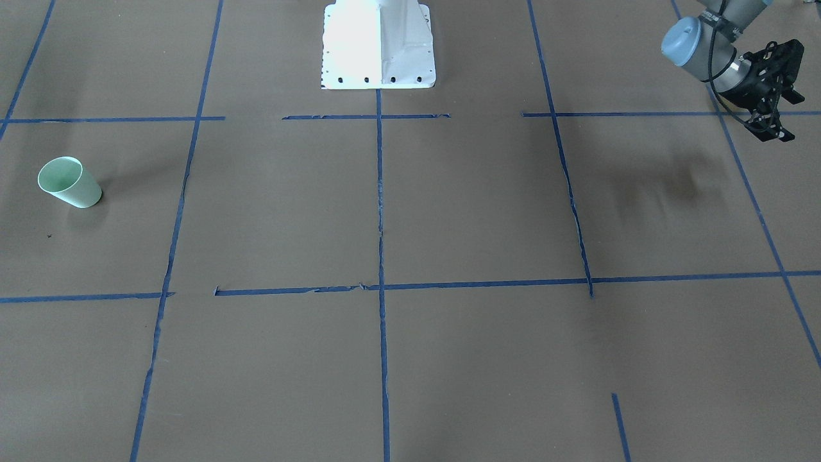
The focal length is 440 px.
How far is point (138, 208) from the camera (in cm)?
88.3
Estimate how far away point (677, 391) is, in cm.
78.1
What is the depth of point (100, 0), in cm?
110.7
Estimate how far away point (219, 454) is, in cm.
71.1
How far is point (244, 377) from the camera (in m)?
0.758
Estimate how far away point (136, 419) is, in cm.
72.8
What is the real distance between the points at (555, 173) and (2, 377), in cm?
109.0
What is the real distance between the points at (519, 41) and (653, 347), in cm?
77.7
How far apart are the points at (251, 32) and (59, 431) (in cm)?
90.8
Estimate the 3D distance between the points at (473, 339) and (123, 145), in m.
0.824
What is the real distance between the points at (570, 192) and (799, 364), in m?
0.513
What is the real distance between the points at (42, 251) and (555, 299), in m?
0.974
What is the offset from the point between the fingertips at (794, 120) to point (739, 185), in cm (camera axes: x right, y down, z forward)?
-5.1, 12.1, 8.1
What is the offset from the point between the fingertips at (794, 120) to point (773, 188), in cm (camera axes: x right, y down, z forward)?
2.7, 12.7, 8.3
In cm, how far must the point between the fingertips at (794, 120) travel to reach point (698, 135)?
16.9
